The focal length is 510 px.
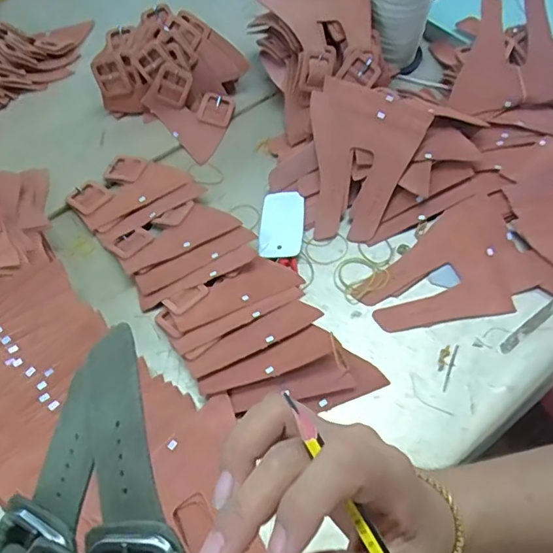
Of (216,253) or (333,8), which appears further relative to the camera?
(333,8)

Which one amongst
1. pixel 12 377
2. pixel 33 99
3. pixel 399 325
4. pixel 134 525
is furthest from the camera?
pixel 33 99

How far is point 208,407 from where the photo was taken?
508 millimetres

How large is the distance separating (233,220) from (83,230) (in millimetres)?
194

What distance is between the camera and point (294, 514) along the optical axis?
18.4 cm

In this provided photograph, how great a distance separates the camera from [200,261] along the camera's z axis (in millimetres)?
591

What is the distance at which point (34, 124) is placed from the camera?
75.3 centimetres

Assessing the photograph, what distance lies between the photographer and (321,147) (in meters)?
0.643

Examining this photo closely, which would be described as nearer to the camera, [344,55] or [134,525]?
[134,525]

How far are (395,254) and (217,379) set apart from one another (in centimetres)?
25.6

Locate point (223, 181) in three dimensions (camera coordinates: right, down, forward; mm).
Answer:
(-69, -125, 679)

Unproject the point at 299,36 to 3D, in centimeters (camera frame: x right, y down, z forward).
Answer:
(3.0, -31.0, 66.5)

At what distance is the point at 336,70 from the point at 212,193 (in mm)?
242

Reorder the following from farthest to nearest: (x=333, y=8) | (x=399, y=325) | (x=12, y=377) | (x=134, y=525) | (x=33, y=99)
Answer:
(x=33, y=99)
(x=333, y=8)
(x=399, y=325)
(x=12, y=377)
(x=134, y=525)

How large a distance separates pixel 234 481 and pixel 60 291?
1.285 ft

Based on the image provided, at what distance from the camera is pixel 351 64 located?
67.0 centimetres

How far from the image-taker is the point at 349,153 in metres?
0.629

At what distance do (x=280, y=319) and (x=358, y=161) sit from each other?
22.7cm

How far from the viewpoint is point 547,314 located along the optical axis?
1.831ft

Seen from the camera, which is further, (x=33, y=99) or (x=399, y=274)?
(x=33, y=99)

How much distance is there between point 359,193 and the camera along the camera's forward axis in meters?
0.630

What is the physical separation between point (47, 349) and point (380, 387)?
0.332 m

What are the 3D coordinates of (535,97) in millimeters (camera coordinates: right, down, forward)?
(338, -234, 673)
